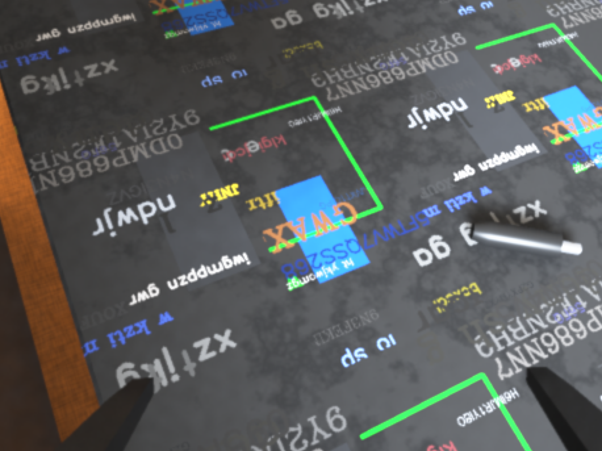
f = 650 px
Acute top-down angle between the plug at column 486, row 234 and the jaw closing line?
~9°
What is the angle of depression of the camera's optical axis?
~60°
